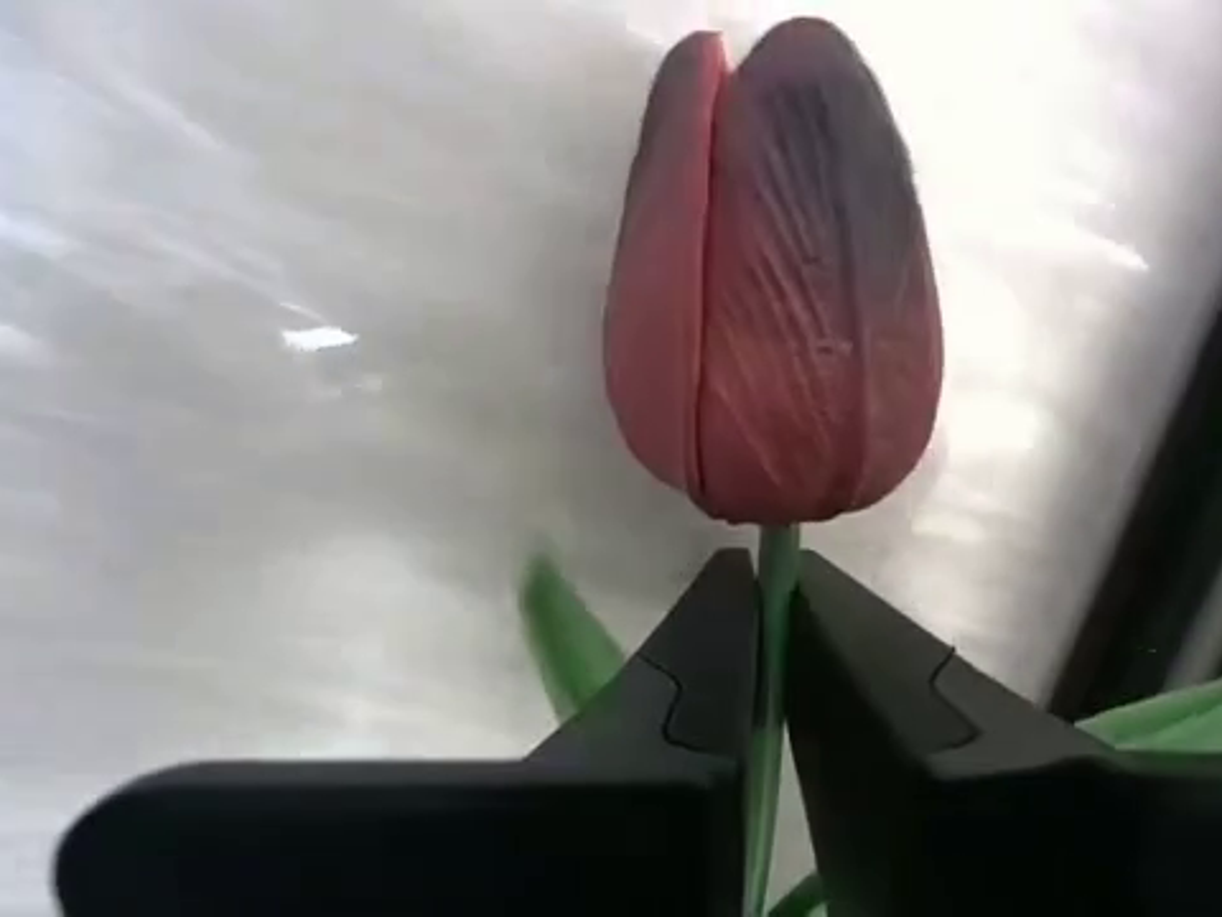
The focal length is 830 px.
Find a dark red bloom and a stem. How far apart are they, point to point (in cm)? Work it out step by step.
Dark red bloom: at (772, 306), depth ≈ 8.0 cm
Stem: at (777, 536), depth ≈ 9.4 cm
Gap across the image ≈ 2.4 cm
Depth gap = 9.4 − 8.0 = 1.4 cm
Straight-line distance = √(gap across the image² + depth gap²) = √(2.4² + 1.4²) = 2.8 cm
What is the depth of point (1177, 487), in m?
0.13
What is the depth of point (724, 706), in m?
0.07
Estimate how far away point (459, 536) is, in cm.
11.2
